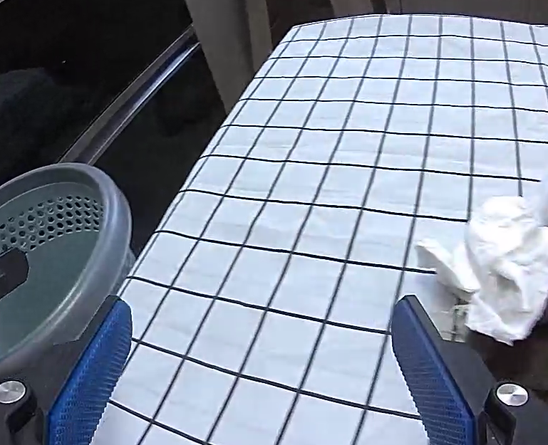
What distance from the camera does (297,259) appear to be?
11.76 inches

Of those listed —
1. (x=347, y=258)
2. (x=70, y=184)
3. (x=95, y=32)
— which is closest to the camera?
(x=347, y=258)

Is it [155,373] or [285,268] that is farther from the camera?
[285,268]

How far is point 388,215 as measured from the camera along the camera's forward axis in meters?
0.305

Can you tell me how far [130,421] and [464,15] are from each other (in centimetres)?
123.1

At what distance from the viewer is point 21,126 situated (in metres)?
0.513

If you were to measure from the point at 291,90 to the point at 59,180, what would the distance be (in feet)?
0.888

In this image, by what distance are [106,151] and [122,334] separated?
24.62 inches

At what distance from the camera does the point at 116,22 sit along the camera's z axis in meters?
0.640

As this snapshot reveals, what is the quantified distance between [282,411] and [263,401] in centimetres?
1.3

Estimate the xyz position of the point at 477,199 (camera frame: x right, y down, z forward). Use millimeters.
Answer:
(148, -15, 294)

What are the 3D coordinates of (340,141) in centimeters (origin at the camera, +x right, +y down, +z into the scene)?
(5.8, -7.0, 37.5)

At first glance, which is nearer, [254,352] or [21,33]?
[254,352]

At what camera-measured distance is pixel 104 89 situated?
2.114 feet

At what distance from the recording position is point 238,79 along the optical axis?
102.6 centimetres

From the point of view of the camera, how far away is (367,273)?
277 millimetres

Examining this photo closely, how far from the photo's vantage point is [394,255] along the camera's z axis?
28.1cm

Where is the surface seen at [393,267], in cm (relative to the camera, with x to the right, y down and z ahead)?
(7.7, 2.9, 27.5)

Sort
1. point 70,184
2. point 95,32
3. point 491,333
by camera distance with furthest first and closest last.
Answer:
point 95,32, point 70,184, point 491,333

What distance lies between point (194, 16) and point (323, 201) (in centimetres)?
67.7

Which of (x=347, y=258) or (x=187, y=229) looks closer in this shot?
(x=347, y=258)

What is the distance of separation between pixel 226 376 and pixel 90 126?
0.521 metres

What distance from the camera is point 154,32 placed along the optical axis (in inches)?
28.74
